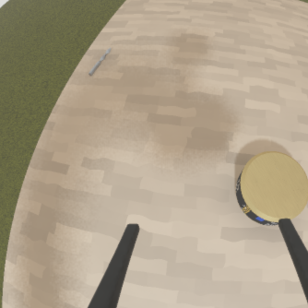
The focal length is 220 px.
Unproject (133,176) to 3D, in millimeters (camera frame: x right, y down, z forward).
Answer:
(-25, 28, 276)

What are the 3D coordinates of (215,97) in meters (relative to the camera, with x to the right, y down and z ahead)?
(0.090, -0.085, 0.313)

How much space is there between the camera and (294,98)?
29.4 cm

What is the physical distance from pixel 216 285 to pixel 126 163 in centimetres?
18.2

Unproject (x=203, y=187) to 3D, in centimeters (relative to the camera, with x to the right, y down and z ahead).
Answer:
(5.8, 4.1, 25.7)

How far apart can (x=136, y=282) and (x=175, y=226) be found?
0.081m

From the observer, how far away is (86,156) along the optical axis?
30.0 centimetres

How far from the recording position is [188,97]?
319 millimetres

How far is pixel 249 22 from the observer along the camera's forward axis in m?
0.398

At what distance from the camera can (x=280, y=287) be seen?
0.618 feet

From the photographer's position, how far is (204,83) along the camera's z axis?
0.327 meters

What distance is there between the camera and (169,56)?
366mm

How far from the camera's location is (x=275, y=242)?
21.3cm

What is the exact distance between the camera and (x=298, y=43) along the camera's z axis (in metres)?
0.355
